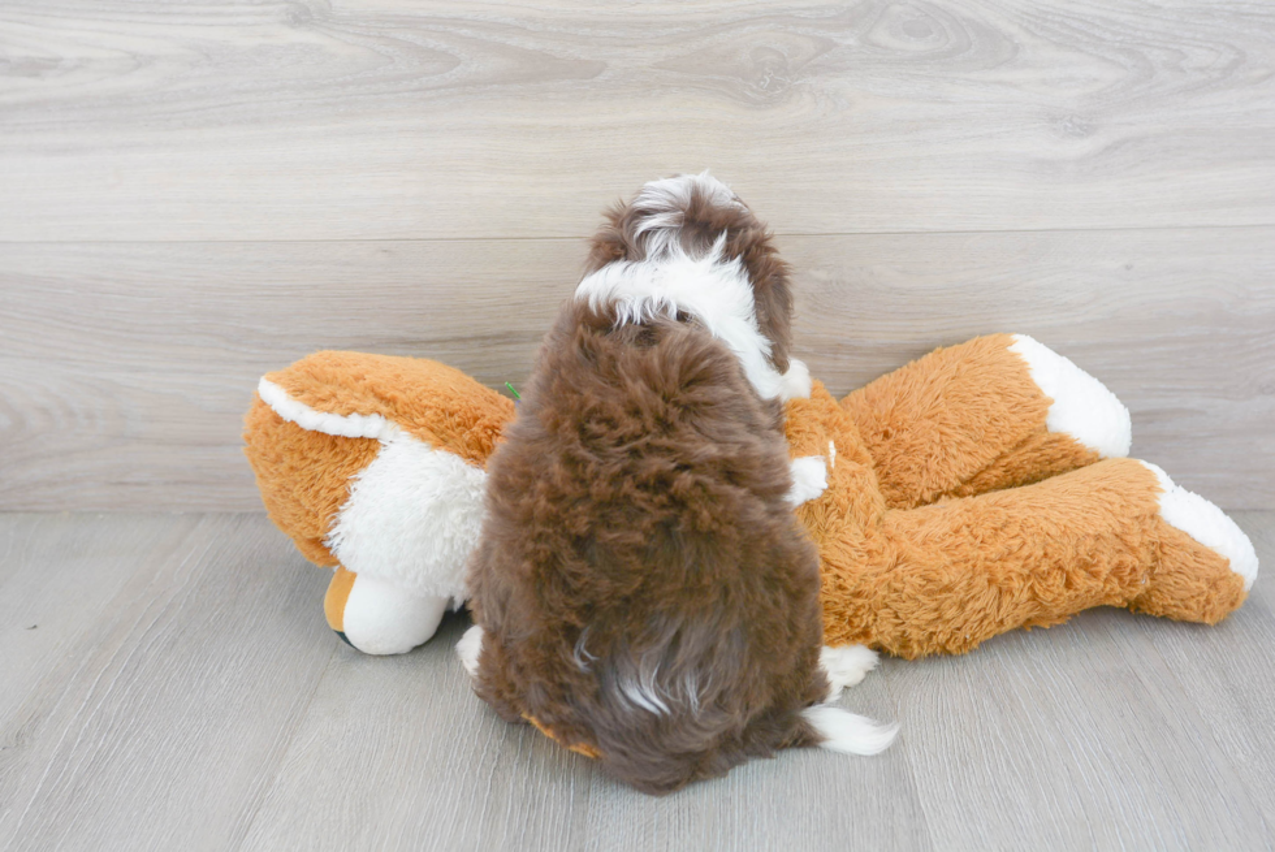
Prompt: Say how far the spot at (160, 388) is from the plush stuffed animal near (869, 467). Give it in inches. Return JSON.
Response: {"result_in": 19.0}

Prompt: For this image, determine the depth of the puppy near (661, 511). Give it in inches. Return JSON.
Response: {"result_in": 18.7}

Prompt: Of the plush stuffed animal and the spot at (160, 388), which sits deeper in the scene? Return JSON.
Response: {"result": "spot at (160, 388)"}

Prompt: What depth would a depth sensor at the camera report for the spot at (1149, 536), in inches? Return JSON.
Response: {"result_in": 23.3}

